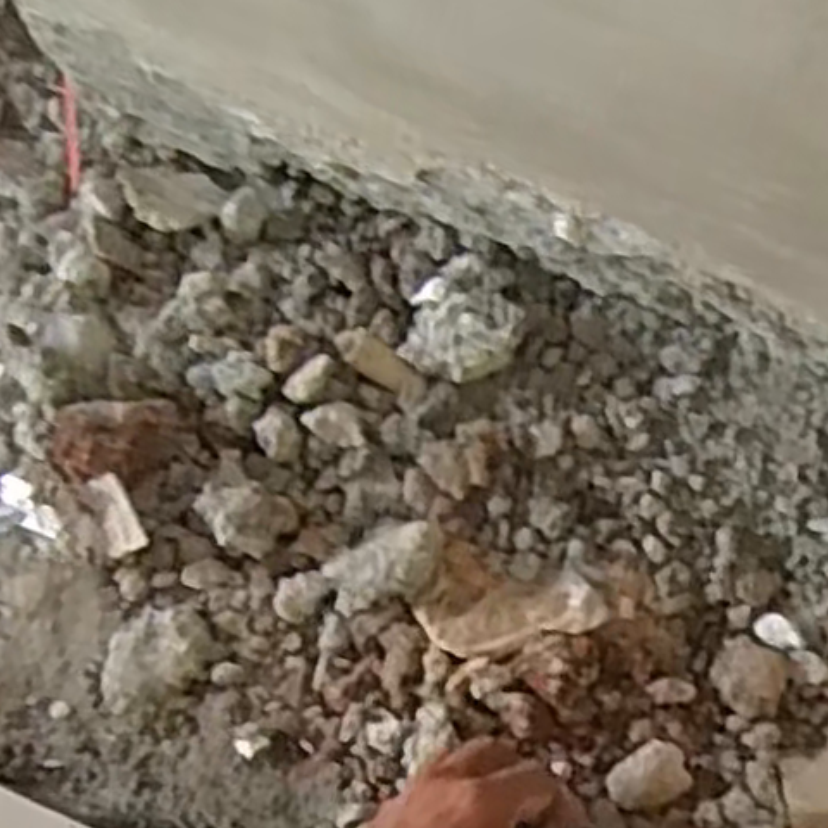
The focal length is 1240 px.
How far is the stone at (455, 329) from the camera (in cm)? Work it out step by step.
Opposite edges: (406, 336), (523, 336)
Physical size ≈ 5.9 cm
Apparent size = 523 - 406 = 117 px
Depth = focal length · physical size / apparent size = 1240 · 5.9 / 117 = 62.5 cm
